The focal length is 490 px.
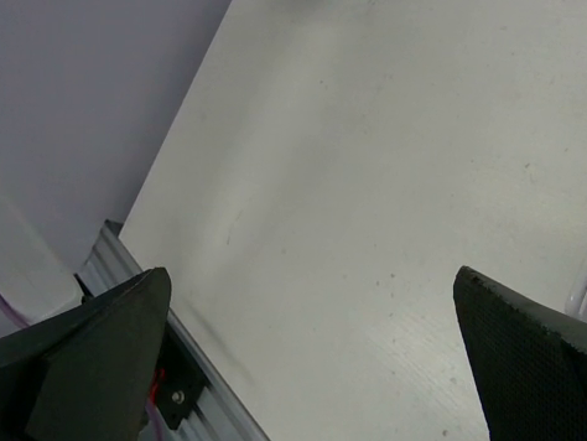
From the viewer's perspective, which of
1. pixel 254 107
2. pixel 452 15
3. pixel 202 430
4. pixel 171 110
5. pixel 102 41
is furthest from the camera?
pixel 171 110

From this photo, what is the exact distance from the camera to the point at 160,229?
687mm

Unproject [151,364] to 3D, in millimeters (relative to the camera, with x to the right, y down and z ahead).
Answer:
(-39, 39, 135)

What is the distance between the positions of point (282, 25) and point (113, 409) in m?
0.578

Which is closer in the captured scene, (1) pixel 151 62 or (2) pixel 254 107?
(2) pixel 254 107

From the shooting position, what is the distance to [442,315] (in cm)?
35.8

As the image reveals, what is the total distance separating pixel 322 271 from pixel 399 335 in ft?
0.332

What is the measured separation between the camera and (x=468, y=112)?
0.387 metres

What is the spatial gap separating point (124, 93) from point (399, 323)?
561mm

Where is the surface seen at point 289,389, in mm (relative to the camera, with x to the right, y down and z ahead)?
(-4, 153, 443)

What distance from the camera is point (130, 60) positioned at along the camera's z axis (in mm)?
723

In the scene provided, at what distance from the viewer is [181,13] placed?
736mm

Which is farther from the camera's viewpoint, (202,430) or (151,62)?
(151,62)

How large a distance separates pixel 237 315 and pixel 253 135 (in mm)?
214

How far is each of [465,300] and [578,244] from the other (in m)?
0.216

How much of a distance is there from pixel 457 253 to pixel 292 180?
20.9cm

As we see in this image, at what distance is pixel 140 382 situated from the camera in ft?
0.415

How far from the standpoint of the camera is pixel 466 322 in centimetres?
13.5

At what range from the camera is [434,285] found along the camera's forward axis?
0.369 meters

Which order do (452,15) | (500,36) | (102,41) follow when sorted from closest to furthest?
1. (500,36)
2. (452,15)
3. (102,41)

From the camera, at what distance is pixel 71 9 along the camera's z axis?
25.83 inches

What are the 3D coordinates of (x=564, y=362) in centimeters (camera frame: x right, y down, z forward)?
(4.6, 2.4, 8.1)

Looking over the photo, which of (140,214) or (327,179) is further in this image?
(140,214)
